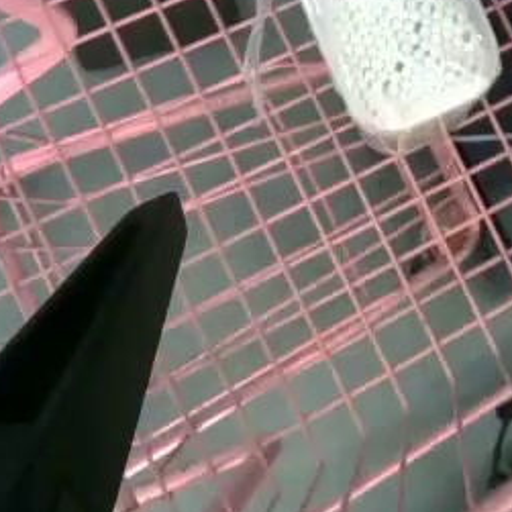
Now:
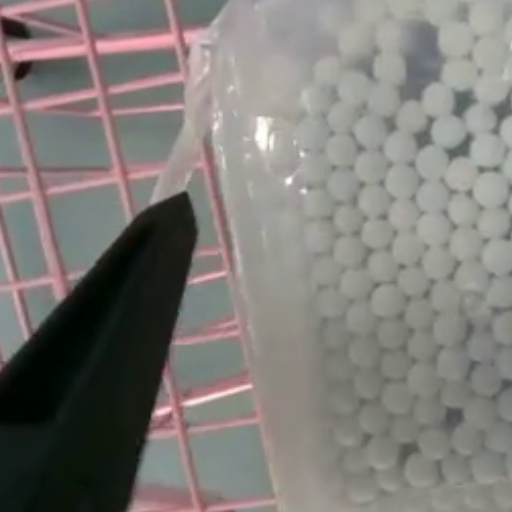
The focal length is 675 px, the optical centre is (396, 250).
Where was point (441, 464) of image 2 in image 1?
[400, 83]
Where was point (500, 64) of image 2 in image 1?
out of view
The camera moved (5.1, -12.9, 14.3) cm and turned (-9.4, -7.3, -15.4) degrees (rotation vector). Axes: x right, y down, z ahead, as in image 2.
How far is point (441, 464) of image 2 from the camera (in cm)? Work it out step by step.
Match in image 1: (400, 83)
Lens distortion: small
Corrected for the turn = (400, 83) rotated by (9.4, 7.3, 15.4) degrees = (551, -23)
Parallax in y = -23 - 464 = -487 px
Pixels from centre = -23 - 250 = -273 px
Depth = (focal length * move down - pixels from centre * move ahead) / parallax = (675 * (-12.9) - (-273) * 14.3) / (-487) = (-8707.5 - (-3903.9)) / (-487) = -4803.6 / (-487) = 9.9 cm
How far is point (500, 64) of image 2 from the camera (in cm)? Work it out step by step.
Match in image 1: out of view, so can't triangulate
Estimated depth ≈ 8.9 cm
